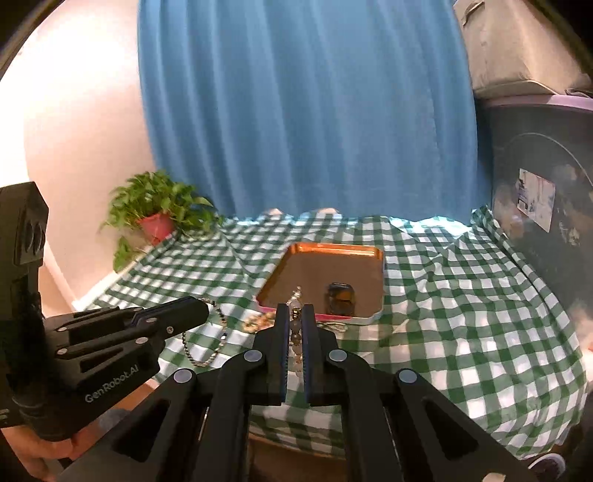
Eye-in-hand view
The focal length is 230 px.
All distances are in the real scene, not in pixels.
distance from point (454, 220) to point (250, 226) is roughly 28.0 in
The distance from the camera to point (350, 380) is 2.5 in.
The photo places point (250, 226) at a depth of 32.2 in.
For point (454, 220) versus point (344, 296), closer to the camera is point (344, 296).
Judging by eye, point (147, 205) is 27.4 in from the camera.
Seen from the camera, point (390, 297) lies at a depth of 16.3 in.
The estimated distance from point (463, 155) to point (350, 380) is 27.6 in.
